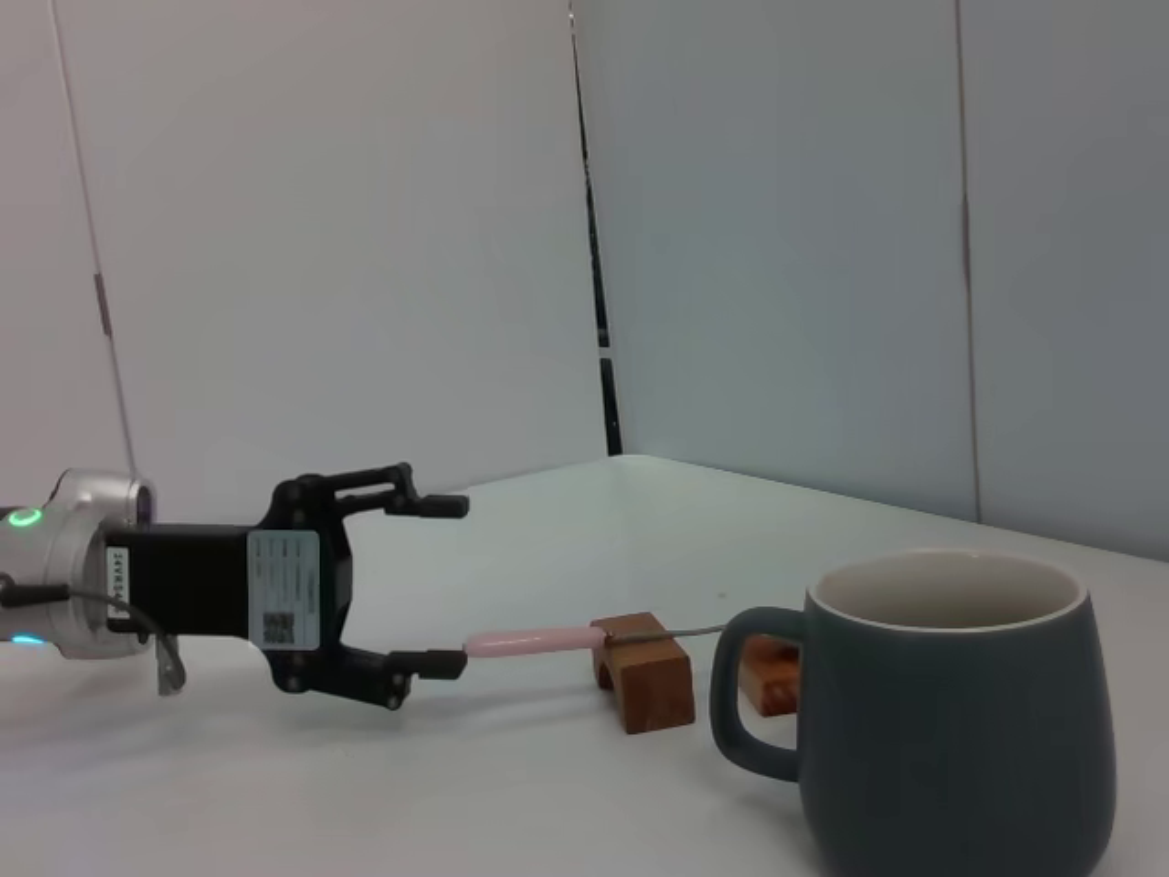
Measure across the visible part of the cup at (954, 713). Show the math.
Physical size: about 12.4 cm
Edges: (711, 713), (1109, 713)
Apparent size = 1109 - 711 = 398 px
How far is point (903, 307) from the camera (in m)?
0.746
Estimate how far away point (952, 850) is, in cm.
30.6
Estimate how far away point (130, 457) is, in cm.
83.3
